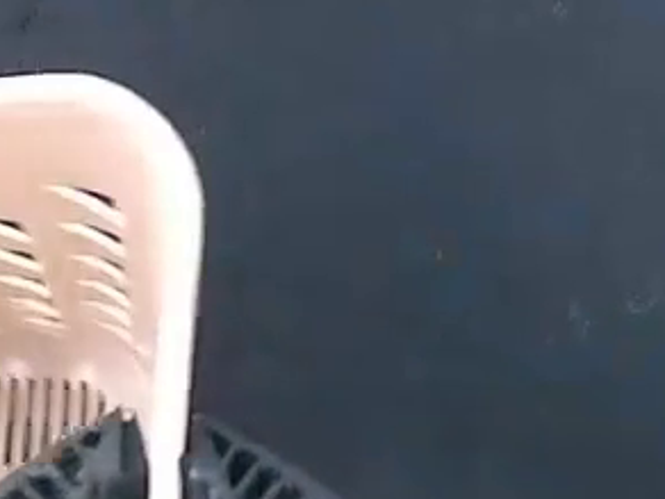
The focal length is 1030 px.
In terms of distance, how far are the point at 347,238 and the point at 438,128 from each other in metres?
0.046

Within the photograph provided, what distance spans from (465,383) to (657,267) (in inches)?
2.69

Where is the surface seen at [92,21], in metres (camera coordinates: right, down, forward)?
(-0.073, -0.069, 0.313)

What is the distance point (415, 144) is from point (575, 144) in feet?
0.158

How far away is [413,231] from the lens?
30.3 cm

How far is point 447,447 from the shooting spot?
28.1cm

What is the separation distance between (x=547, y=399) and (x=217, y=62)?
0.452 feet

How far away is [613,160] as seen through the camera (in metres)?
0.321

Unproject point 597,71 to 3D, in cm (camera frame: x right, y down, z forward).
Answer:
(8.1, -5.4, 33.2)

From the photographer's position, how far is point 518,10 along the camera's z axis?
336mm

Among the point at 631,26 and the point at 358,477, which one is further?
the point at 631,26

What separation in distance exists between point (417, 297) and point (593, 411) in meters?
0.057

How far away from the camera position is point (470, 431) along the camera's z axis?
11.16 inches

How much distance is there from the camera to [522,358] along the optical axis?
293 mm

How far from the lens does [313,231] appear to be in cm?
29.9

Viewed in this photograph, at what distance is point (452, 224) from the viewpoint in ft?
1.003

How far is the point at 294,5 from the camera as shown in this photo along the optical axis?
325 mm

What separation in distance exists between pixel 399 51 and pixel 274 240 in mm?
74

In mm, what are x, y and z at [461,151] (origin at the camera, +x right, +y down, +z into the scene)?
(38, -29, 315)
